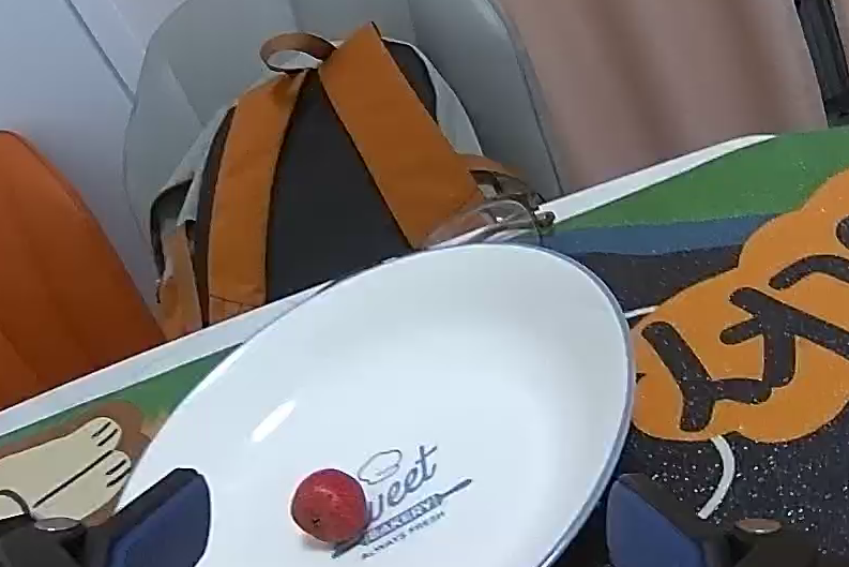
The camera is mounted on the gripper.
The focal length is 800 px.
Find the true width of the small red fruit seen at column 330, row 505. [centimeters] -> 2.8 centimeters
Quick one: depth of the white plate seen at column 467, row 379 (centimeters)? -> 30.9 centimeters
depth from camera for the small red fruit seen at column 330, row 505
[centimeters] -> 26.9 centimeters
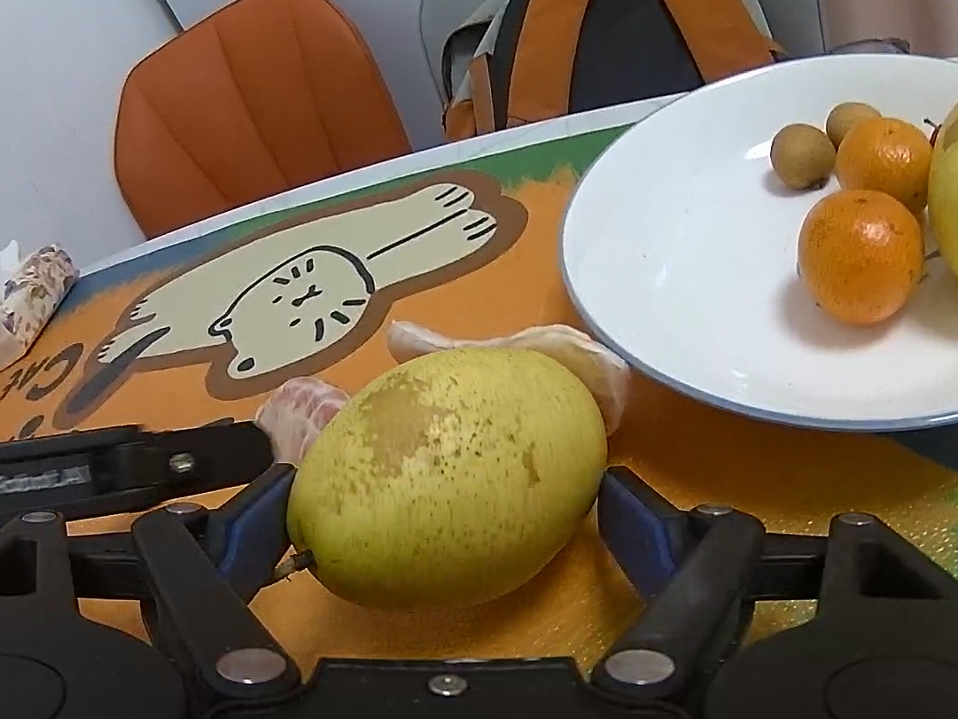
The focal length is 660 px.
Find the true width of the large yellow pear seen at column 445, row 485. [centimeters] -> 6.6 centimeters
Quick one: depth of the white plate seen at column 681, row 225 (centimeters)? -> 24.4 centimeters
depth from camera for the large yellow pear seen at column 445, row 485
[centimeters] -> 11.6 centimeters
